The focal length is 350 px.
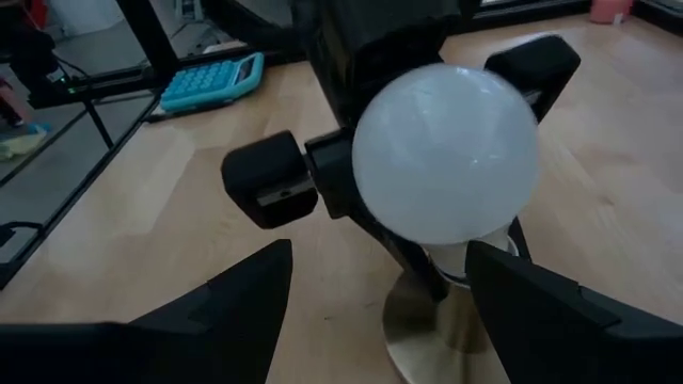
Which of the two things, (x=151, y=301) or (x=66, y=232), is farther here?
(x=66, y=232)

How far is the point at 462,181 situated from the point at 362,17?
7.1 centimetres

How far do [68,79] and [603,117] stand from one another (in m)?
0.855

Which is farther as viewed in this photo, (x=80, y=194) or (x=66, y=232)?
(x=80, y=194)

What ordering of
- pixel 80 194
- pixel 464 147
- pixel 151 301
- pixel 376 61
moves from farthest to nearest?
pixel 80 194
pixel 151 301
pixel 376 61
pixel 464 147

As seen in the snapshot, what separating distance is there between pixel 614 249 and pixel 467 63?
12.62 inches

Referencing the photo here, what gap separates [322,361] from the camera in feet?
0.682

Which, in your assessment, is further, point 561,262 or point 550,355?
point 561,262

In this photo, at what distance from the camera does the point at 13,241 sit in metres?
0.339

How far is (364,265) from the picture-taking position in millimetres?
255

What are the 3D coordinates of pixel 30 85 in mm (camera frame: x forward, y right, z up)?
(624, -571, 196)

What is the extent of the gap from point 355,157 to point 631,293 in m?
0.200

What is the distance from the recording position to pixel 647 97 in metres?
0.341

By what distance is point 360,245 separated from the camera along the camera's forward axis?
0.880 ft

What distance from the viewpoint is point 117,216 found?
1.159ft

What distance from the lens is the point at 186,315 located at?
0.060m

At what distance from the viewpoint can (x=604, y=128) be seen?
0.319m

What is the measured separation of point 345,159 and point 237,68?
45.2 centimetres

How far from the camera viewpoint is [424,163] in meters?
0.108

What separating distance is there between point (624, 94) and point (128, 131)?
61.6 centimetres

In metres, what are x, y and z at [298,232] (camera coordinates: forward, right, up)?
(0.290, -0.038, -0.032)

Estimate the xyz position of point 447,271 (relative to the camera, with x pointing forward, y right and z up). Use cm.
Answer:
(15.3, 4.6, -3.4)

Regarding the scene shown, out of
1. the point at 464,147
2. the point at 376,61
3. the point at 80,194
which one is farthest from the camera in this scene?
the point at 80,194
